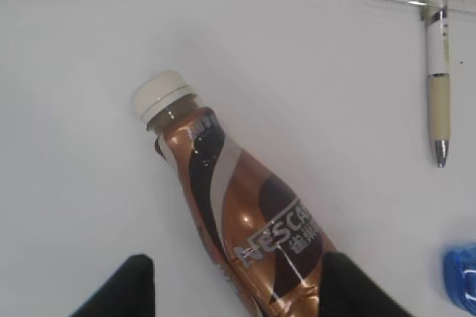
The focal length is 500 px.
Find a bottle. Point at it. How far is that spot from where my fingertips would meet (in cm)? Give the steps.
Where the fingertips would meet: at (236, 289), depth ≈ 12.0 cm
Bottle: at (261, 236), depth ≈ 24.2 cm
Ahead = object depth − fingertip depth = 24.2 − 12.0 = 12.2 cm
Right of the fingertips ≈ 1.4 cm
Down from the fingertips ≈ 0.6 cm
Distance = √(ahead² + right² + down²) = √(12.2² + 1.4² + 0.6²) = 12.3 cm
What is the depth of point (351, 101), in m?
0.300
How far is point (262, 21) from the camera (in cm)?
30.0
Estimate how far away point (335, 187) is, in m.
0.299
